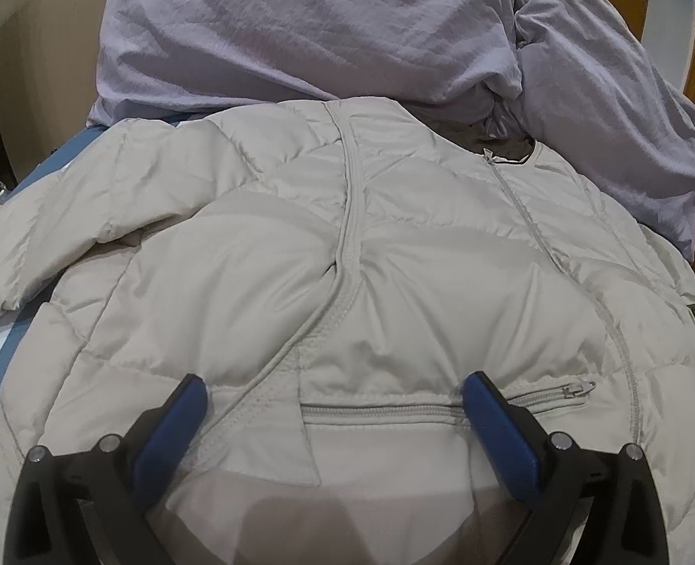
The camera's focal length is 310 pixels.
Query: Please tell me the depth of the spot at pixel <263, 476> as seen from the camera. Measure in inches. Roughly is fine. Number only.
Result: 3
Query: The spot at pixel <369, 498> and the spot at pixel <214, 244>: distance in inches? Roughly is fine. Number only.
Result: 5
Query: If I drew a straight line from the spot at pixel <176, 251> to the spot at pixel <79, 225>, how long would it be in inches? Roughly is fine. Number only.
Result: 3
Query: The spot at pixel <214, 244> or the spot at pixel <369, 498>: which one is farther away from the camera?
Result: spot at pixel <214, 244>
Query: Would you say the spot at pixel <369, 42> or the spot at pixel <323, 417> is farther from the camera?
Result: spot at pixel <369, 42>
